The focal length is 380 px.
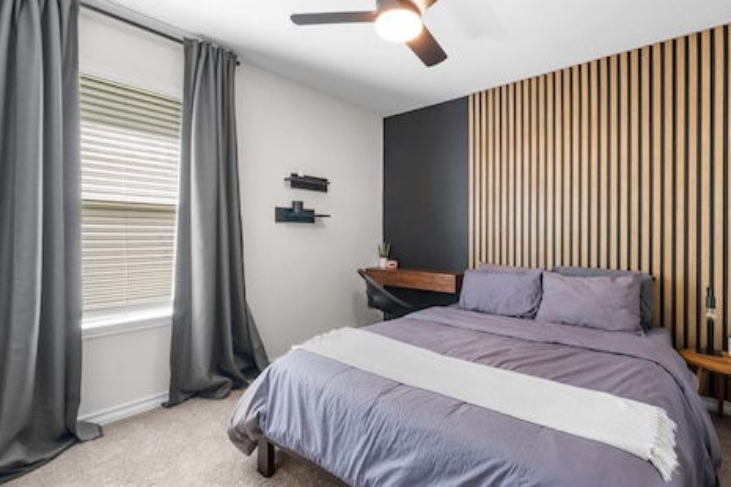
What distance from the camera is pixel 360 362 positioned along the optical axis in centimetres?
184

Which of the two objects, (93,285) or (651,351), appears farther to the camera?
(93,285)

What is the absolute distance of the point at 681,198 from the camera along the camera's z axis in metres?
2.52

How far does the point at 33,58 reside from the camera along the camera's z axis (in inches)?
85.2

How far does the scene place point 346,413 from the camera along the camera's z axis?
157 centimetres

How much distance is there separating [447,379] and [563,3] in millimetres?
2218

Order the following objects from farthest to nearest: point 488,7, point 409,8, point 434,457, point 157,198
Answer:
point 157,198, point 488,7, point 409,8, point 434,457

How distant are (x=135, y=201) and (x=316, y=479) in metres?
2.10

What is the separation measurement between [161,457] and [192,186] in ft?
5.48

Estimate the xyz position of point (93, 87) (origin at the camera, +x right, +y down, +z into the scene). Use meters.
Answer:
(-1.68, -0.98, 2.52)

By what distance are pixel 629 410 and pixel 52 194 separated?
2928mm

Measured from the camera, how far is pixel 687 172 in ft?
8.16

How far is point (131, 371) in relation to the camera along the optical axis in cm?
269

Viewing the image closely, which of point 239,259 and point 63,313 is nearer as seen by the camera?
point 63,313

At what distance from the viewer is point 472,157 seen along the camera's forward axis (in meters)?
3.66

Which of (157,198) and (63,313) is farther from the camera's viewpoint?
(157,198)

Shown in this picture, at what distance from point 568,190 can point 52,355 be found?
3.61m

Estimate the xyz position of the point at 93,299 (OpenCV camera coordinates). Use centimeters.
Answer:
(-169, 35, 259)

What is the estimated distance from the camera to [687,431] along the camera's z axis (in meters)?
1.37

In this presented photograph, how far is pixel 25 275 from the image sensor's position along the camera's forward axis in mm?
2155

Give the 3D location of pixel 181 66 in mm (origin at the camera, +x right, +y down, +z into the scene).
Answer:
(-1312, -1284, 2873)

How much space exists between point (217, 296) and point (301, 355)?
4.20ft

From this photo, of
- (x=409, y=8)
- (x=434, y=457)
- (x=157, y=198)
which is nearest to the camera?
(x=434, y=457)
